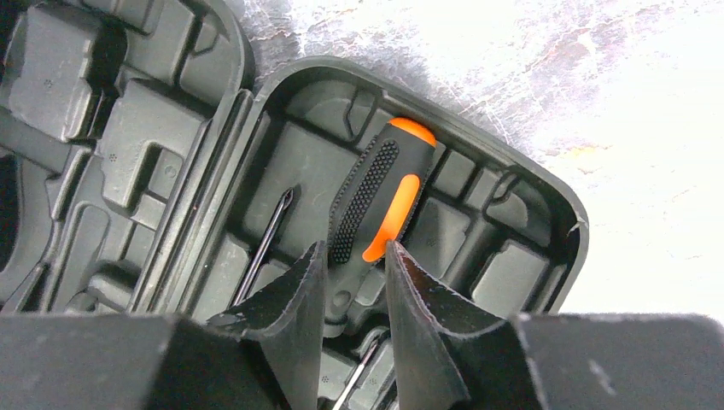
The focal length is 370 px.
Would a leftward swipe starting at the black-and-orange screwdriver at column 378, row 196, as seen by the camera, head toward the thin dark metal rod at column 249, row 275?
yes
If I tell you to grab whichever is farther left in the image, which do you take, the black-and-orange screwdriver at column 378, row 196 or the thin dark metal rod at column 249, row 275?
the thin dark metal rod
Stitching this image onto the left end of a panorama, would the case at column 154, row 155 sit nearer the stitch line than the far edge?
no
